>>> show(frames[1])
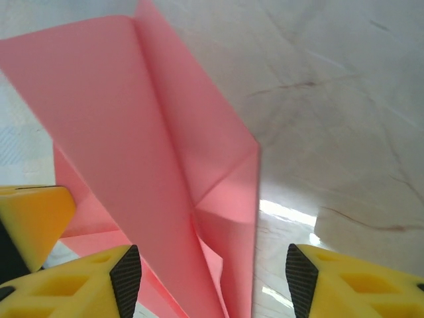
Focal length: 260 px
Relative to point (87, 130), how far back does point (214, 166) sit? Relative to the camera, point (214, 166) is deeper than point (87, 130) by 20 mm.
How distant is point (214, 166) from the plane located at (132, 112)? Going straight from the plane located at (132, 112) to point (214, 166) covers 46 mm.
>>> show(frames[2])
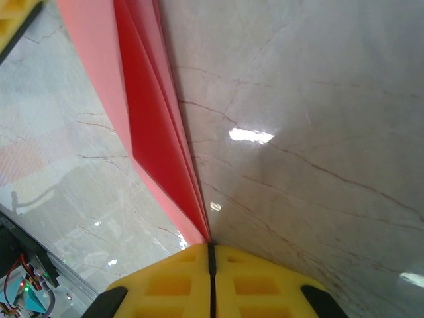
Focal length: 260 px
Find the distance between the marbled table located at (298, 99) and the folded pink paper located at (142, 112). The estimated distance from the folded pink paper located at (142, 112) to the marbled table located at (298, 99) is 43 mm.
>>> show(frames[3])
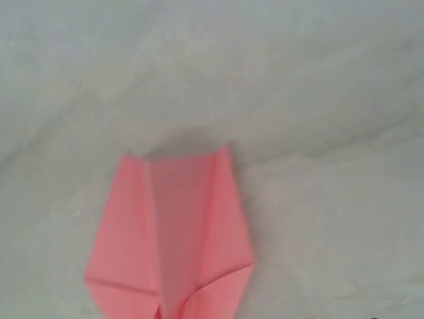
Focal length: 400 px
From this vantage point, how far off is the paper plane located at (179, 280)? From the viewpoint of this photo, the paper plane located at (179, 280) is 293 mm away.
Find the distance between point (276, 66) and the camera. From the viewpoint of this photo, point (276, 66) is 334 mm away.
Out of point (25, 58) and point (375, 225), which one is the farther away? Of point (25, 58) and point (375, 225), the one farther from the camera is point (25, 58).
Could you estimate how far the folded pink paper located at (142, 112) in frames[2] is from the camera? The folded pink paper located at (142, 112) in frames[2] lies at roughly 73 mm from the camera.
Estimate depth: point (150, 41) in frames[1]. The depth of point (150, 41) in frames[1] is 132 mm.
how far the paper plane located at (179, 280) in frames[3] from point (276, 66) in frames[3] From the paper plane located at (179, 280) in frames[3] to point (276, 66) in frames[3] it is 186 mm.
